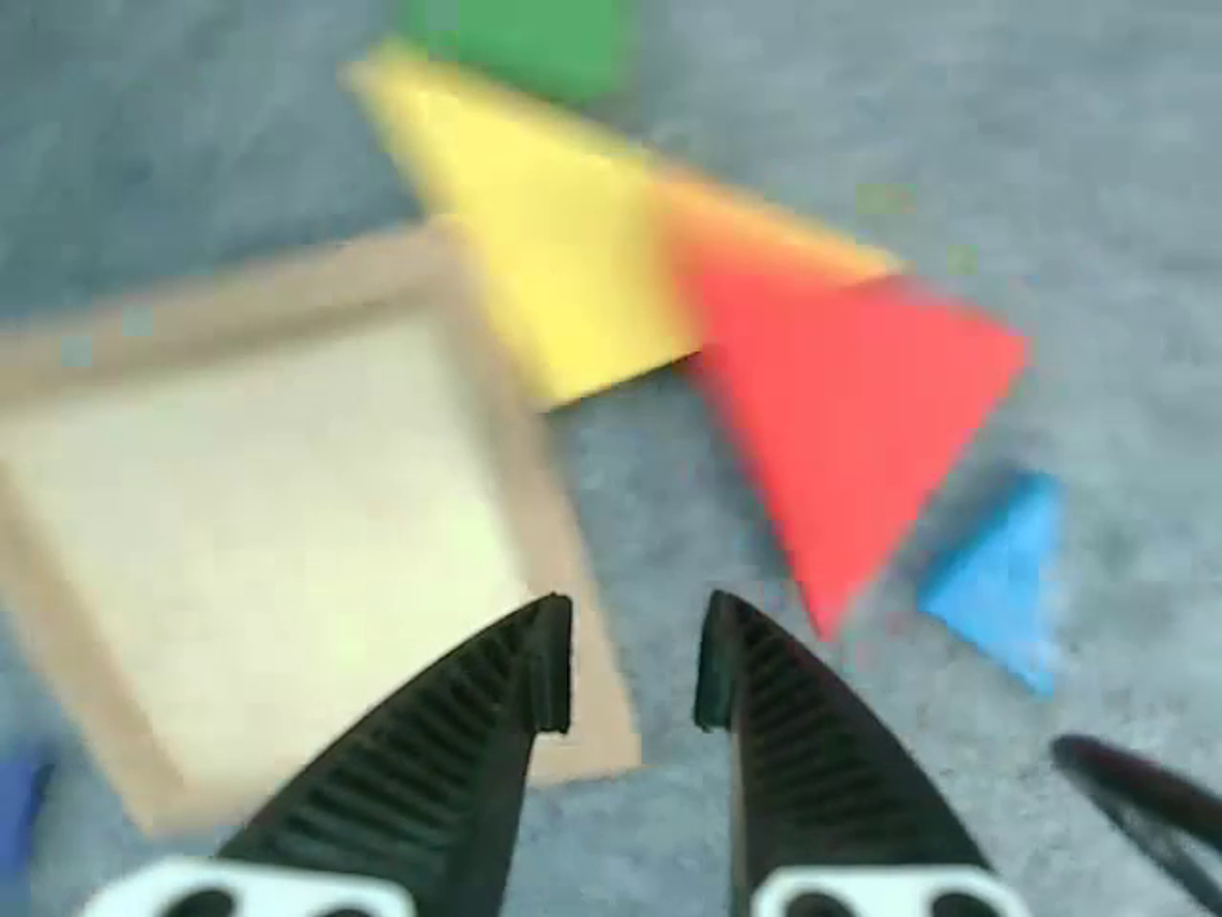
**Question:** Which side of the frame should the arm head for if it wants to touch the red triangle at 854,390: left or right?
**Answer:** right

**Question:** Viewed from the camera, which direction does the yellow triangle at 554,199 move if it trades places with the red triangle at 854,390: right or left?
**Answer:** right

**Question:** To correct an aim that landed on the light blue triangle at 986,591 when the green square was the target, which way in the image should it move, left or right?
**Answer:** left

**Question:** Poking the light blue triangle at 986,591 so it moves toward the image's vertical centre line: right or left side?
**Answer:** right

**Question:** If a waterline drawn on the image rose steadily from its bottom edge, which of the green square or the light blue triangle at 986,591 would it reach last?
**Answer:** the green square

